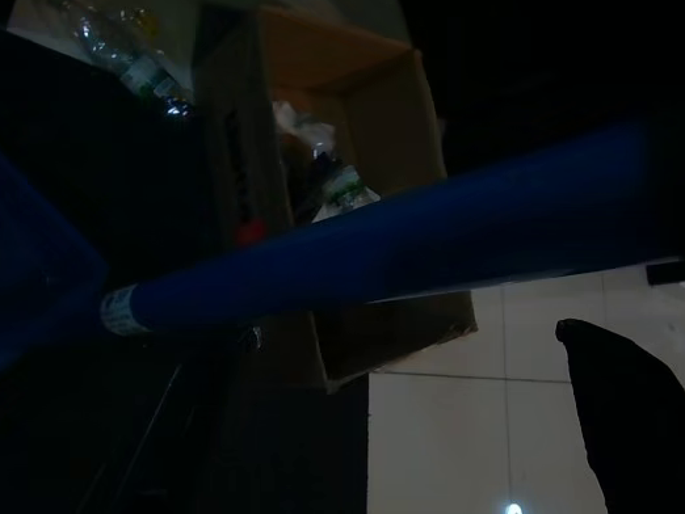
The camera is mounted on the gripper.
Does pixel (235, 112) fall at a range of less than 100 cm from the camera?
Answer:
Yes
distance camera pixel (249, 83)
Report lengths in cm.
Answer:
53.2 cm
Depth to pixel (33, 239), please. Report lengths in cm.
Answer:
49.0 cm
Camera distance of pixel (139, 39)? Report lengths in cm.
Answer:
58.0 cm
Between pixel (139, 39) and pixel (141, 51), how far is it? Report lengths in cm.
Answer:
2.1 cm
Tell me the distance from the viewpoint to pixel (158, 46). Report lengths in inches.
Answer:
23.5 in
